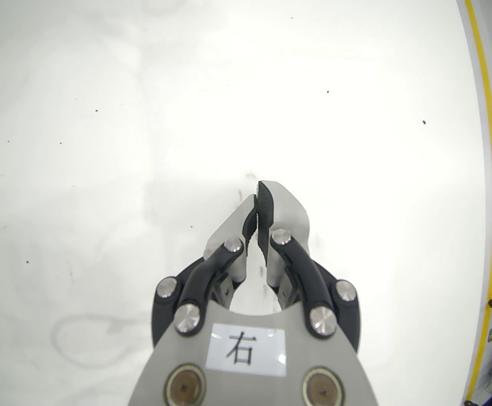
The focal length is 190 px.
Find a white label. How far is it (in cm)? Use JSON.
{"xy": [238, 348], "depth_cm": 5.2}
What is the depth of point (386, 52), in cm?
16.1
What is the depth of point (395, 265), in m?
0.17
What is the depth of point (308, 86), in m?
0.15
